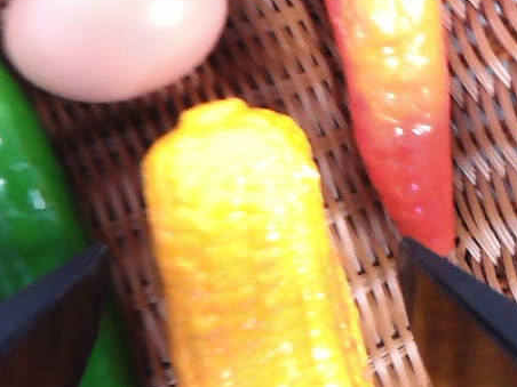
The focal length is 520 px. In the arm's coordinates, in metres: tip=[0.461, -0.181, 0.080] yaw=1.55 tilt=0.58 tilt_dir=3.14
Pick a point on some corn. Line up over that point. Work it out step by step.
Corn: at (247, 255)
Going straight down, the gripper lands at: (259, 254)
Gap right in the image ≈ -0.002 m
Gap up in the image ≈ 0.000 m
Image right, in the arm's axes = (cos(yaw), sin(yaw)) = (cos(1.55), sin(1.55)) = (0.021, 1.000)
Image up, in the arm's axes = (-sin(yaw), cos(yaw)) = (-1.000, 0.021)
Move = gap right × image right + gap up × image up = -0.002 × (0.021, 1.000) + 0.000 × (-1.000, 0.021) = (0.000, -0.002) m
New position = tip + move = (0.461, -0.181) + (0.000, -0.002) = (0.461, -0.183) m
Distance to move = √(0.000² + (-0.002)²) = 0.002 m
Lined up already (within 0.02 m)? 0.002 < 0.02, so yes
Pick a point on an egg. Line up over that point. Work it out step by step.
Egg: at (116, 15)
Going straight down, the gripper lands at: (259, 254)
Gap right in the image ≈ -0.035 m
Gap up in the image ≈ 0.059 m
Image right, in the arm's axes = (cos(yaw), sin(yaw)) = (cos(1.55), sin(1.55)) = (0.021, 1.000)
Image up, in the arm's axes = (-sin(yaw), cos(yaw)) = (-1.000, 0.021)
Move = gap right × image right + gap up × image up = -0.035 × (0.021, 1.000) + 0.059 × (-1.000, 0.021) = (-0.060, -0.034) m
New position = tip + move = (0.461, -0.181) + (-0.060, -0.034) = (0.401, -0.215) m
Distance to move = √((-0.060)² + (-0.034)²) = 0.069 m
Lined up already (within 0.02 m)? 0.069 ≥ 0.02, so no
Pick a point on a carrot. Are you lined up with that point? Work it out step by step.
Carrot: at (384, 38)
Going straight down, the gripper lands at: (259, 254)
Gap right in the image ≈ 0.032 m
Gap up in the image ≈ 0.053 m
Image right, in the arm's axes = (cos(yaw), sin(yaw)) = (cos(1.55), sin(1.55)) = (0.021, 1.000)
Image up, in the arm's axes = (-sin(yaw), cos(yaw)) = (-1.000, 0.021)
Move = gap right × image right + gap up × image up = 0.032 × (0.021, 1.000) + 0.053 × (-1.000, 0.021) = (-0.052, 0.033) m
New position = tip + move = (0.461, -0.181) + (-0.052, 0.033) = (0.409, -0.148) m
Distance to move = √((-0.052)² + 0.033²) = 0.062 m
Lined up (within 0.02 m)? 0.062 ≥ 0.02, so no
